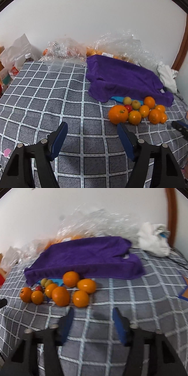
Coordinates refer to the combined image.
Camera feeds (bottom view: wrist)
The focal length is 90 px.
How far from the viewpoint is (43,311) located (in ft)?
0.554

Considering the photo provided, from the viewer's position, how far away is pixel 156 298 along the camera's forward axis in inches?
5.97

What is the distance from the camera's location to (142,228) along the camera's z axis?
0.289m

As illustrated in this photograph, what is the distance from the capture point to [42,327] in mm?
141

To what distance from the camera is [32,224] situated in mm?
402

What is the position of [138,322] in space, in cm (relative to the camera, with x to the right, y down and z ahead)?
(7.7, 6.9, 12.7)

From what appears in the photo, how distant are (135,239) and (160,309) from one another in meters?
0.354

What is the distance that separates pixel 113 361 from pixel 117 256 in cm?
26.4

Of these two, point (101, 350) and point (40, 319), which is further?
point (40, 319)

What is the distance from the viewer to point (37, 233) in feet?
1.506

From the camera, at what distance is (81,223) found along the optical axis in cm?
40.3

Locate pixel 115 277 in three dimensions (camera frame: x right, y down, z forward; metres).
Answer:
(0.052, -0.011, 0.210)

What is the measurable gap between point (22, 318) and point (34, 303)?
0.053m

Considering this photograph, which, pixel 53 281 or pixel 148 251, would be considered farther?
pixel 148 251

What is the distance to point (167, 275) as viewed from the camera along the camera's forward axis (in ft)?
0.619

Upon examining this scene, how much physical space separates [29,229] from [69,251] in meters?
0.439

